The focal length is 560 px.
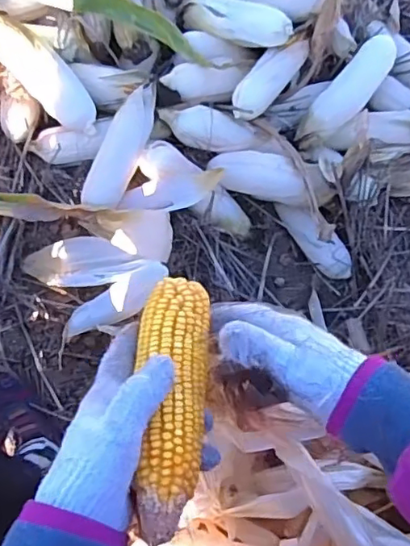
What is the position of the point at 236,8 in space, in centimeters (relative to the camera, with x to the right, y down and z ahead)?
(5.0, -41.3, 87.5)

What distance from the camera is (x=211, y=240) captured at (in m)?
0.86

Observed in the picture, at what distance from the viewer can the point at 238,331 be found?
389mm

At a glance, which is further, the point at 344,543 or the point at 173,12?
the point at 173,12

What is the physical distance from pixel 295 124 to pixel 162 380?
2.008 ft

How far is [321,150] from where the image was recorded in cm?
89.2

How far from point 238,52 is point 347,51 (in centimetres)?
18.1

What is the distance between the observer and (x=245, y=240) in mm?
880

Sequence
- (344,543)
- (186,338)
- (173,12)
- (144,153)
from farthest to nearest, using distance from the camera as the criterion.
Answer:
(173,12)
(144,153)
(344,543)
(186,338)

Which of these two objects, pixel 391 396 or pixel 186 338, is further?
pixel 186 338

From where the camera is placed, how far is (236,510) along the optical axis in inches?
25.92

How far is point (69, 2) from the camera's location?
2.850 ft

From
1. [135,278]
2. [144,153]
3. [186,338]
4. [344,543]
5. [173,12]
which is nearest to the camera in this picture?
[186,338]

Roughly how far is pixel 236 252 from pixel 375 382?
51.3 cm

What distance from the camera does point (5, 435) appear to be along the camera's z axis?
707 mm

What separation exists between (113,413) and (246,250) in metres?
0.55

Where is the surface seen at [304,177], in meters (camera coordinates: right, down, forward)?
(0.141, -0.134, 0.795)

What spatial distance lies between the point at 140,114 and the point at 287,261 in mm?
325

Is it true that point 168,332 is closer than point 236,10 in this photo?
Yes

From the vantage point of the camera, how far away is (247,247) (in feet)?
2.89

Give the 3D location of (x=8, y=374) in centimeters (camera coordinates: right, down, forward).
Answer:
(-26.8, 13.9, 76.1)

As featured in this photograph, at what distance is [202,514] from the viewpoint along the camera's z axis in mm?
664

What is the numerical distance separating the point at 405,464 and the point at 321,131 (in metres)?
0.65
